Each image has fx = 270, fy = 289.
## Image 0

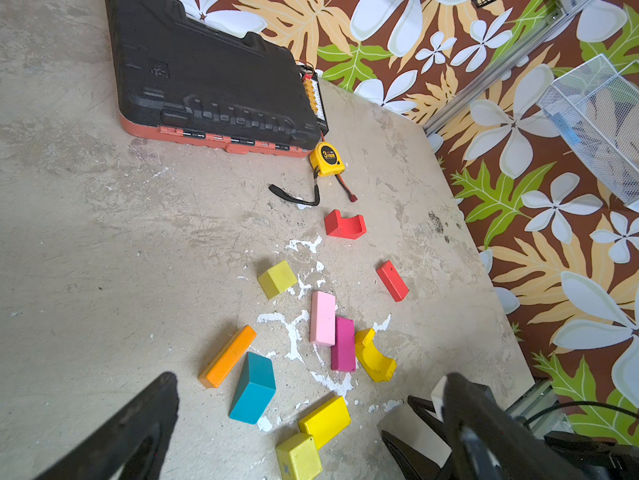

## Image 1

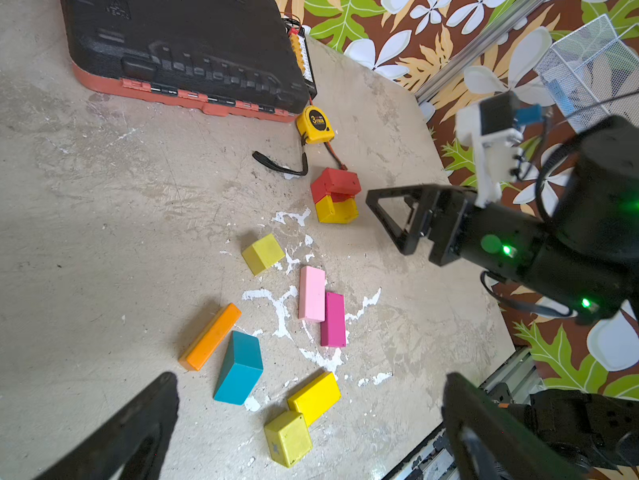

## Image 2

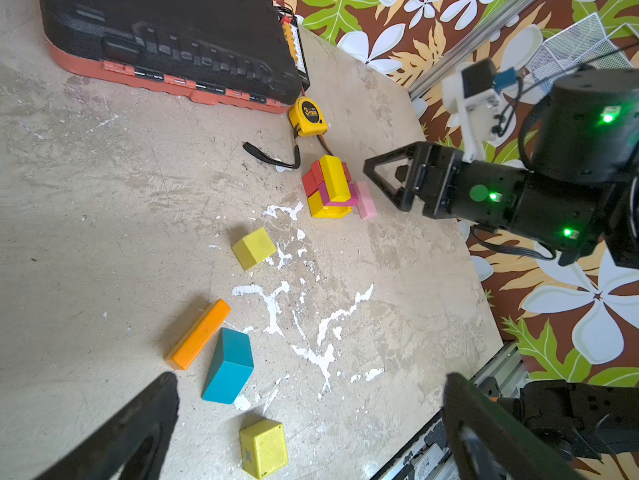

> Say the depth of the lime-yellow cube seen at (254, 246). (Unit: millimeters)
278
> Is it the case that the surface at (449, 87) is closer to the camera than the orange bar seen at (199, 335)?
no
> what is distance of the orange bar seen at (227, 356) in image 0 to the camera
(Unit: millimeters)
249
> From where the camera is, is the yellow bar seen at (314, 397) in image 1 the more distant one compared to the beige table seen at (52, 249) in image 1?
yes
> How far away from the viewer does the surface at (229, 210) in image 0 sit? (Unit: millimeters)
342
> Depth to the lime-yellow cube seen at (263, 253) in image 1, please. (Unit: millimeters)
287
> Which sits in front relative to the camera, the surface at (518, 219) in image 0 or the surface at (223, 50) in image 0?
surface at (223, 50) in image 0
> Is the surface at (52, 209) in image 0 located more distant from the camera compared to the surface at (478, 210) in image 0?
no
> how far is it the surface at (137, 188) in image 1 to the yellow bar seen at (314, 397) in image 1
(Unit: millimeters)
269
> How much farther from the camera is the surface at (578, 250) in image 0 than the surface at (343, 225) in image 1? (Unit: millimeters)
205
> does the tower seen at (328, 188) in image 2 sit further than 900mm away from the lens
no
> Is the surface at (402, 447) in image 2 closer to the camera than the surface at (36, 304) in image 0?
no
